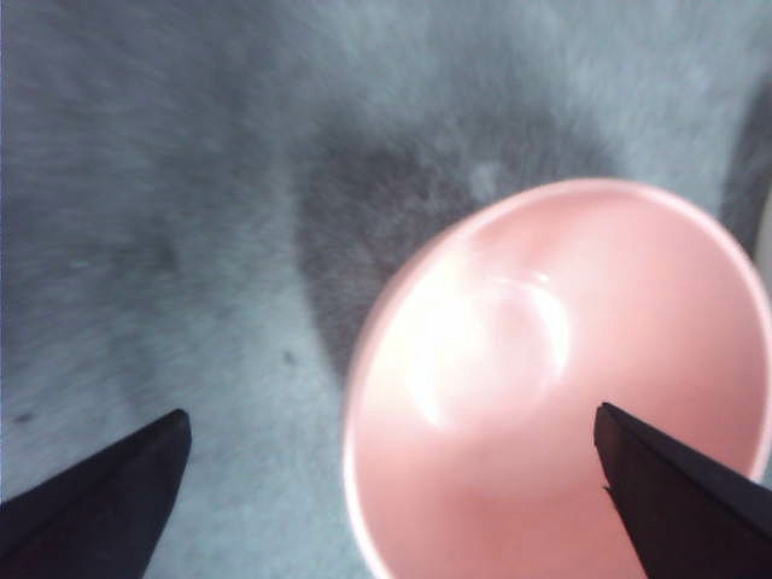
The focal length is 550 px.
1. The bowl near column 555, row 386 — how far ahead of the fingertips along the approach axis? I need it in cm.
about 6.2 centimeters
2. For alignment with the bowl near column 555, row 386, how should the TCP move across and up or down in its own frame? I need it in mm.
55 millimeters to the right / 27 millimeters down
